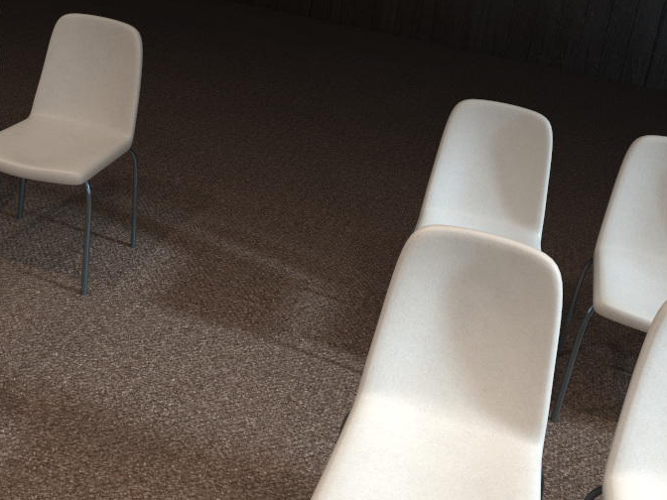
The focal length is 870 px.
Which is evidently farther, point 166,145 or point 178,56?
point 178,56

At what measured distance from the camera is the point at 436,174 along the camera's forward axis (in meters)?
3.15

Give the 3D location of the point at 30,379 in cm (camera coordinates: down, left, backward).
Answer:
(38, 92, -278)

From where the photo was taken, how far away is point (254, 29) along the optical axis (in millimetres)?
7434

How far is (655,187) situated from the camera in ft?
10.1

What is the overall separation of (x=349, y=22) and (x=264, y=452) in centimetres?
617

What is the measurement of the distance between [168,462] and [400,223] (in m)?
1.95

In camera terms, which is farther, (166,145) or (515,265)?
(166,145)

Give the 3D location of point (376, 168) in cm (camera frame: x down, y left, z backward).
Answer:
(-45, -24, -484)

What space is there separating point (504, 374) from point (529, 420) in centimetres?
11

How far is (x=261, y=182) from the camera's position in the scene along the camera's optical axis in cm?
441

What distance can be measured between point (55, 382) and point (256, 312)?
0.79 metres

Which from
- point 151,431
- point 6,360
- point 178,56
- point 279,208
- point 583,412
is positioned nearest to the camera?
point 151,431

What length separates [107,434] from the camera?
8.61 feet

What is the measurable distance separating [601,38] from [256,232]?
5.04 meters

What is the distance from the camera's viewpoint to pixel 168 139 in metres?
4.74

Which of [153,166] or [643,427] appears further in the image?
[153,166]

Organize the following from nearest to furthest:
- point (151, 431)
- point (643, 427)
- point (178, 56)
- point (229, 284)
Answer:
point (643, 427)
point (151, 431)
point (229, 284)
point (178, 56)

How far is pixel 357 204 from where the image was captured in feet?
14.2

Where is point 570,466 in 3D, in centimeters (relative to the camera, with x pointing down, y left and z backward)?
(64, -72, -282)

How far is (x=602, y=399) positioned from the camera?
317 centimetres

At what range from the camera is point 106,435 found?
262 cm

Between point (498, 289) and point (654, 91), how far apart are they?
20.6 ft
